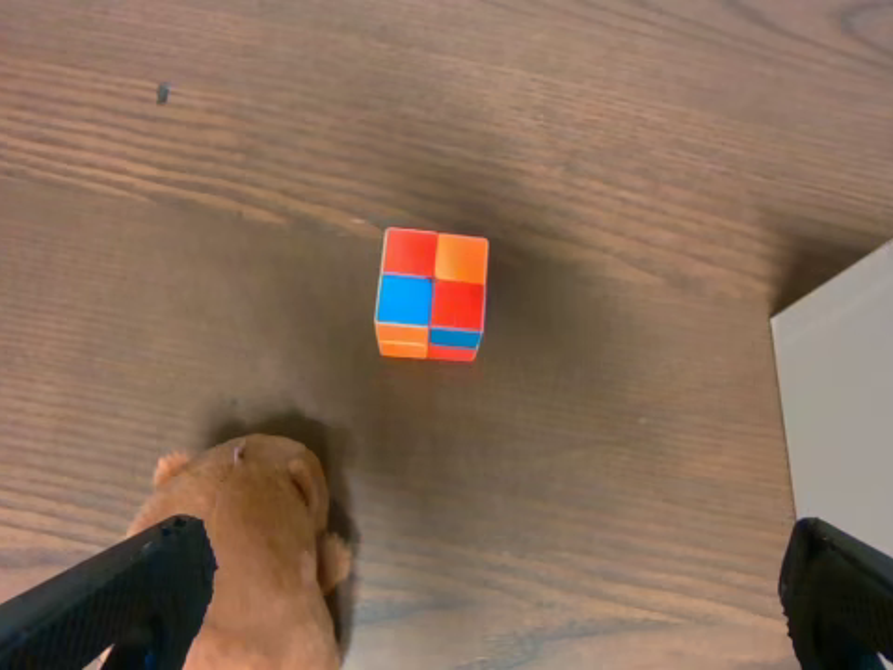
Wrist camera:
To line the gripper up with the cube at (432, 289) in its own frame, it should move 0.026m to the left and 0.032m down.
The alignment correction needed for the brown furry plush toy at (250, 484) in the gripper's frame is 0.088m to the left and 0.076m down.
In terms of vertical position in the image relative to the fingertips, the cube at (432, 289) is further up.
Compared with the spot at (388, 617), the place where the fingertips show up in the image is higher.
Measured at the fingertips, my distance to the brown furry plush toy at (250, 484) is 0.157m.
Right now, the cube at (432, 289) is 0.195m from the gripper tips.
